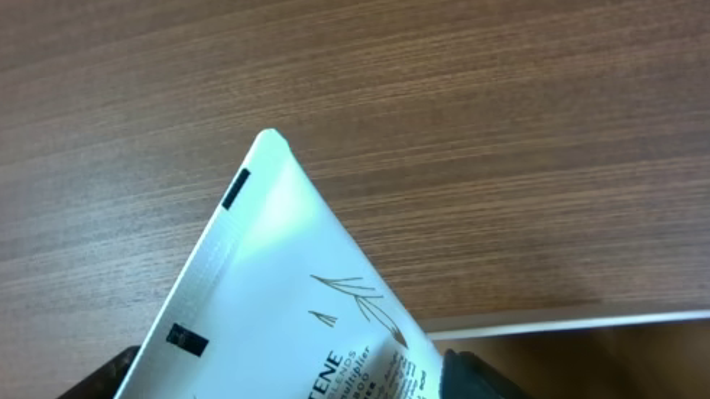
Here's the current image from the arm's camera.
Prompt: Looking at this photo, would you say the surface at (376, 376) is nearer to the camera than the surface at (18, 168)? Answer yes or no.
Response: Yes

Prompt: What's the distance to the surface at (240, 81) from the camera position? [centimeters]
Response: 29.4 centimeters

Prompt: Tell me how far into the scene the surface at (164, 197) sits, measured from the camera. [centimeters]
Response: 28.4 centimeters

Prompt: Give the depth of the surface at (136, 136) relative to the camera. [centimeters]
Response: 29.4 centimeters

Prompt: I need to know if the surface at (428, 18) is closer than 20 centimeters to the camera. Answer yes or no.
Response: No

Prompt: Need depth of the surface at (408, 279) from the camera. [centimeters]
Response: 26.0 centimeters

